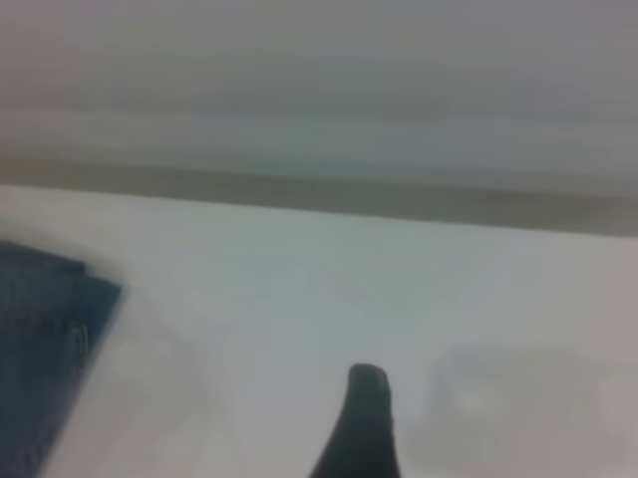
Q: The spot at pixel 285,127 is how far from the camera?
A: That's 573 millimeters.
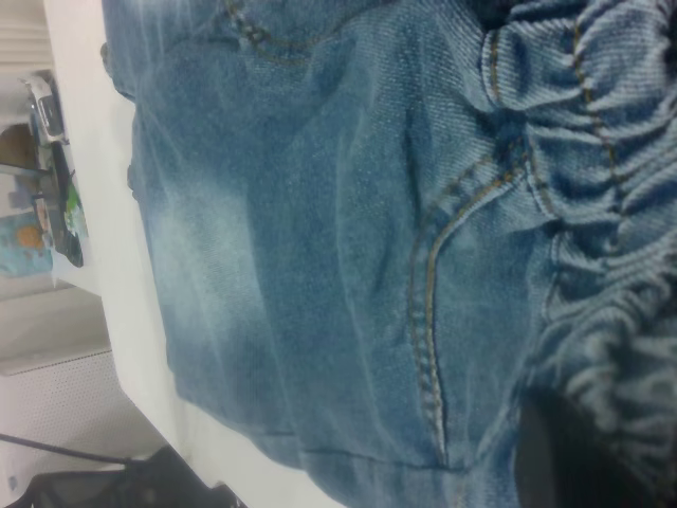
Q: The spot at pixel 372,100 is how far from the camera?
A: That's 194 millimeters.
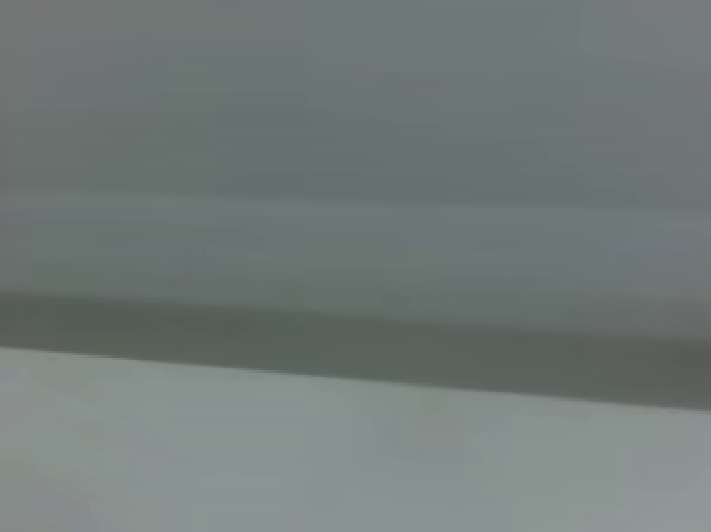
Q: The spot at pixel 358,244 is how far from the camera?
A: That's 652 millimeters.
